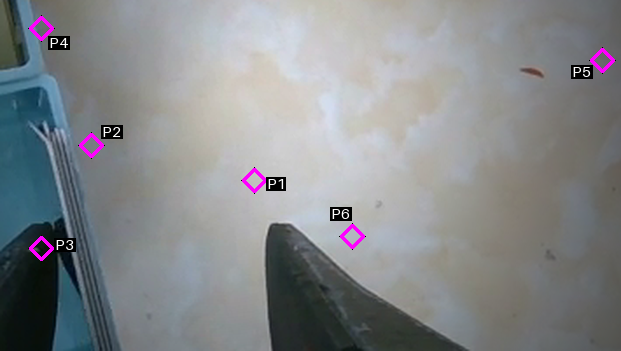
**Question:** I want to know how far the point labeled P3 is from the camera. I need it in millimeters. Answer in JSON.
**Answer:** {"estimate_mm": 120}

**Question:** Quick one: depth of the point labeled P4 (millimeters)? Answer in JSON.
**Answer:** {"estimate_mm": 210}

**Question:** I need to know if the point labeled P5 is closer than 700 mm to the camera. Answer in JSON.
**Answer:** {"estimate": true}

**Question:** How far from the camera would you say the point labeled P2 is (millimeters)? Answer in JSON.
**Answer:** {"estimate_mm": 216}

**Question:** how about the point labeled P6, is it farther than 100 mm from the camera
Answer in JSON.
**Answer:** {"estimate": true}

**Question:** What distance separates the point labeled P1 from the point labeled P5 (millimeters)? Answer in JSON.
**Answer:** {"estimate_mm": 131}

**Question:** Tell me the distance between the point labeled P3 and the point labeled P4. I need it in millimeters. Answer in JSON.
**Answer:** {"estimate_mm": 111}

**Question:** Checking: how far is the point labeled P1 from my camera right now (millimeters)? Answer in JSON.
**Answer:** {"estimate_mm": 233}

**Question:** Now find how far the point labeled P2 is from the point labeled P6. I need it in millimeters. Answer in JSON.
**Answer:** {"estimate_mm": 86}

